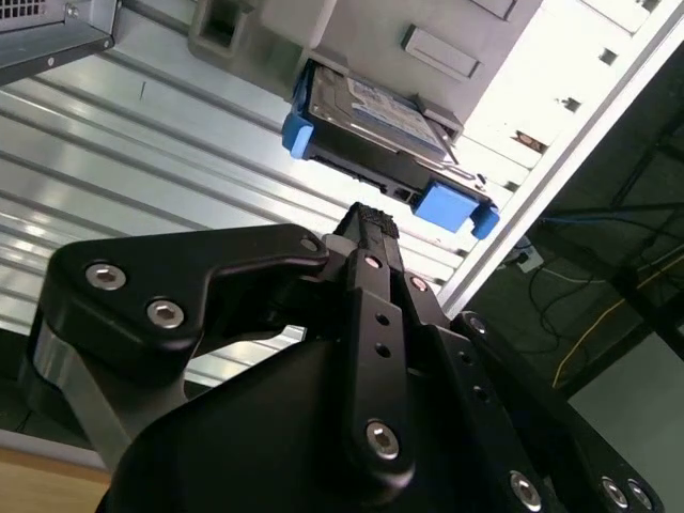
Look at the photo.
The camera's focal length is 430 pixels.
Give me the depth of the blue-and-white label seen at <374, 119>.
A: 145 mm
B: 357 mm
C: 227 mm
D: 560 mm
C
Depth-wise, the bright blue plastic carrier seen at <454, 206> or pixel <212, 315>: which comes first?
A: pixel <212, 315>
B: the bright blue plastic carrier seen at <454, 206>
A
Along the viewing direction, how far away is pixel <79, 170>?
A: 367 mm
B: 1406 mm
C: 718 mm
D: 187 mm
A
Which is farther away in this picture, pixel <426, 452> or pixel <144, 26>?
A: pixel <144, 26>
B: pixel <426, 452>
A
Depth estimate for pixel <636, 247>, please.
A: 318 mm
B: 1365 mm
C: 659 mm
B
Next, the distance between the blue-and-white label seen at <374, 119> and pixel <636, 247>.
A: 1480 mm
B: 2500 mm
A
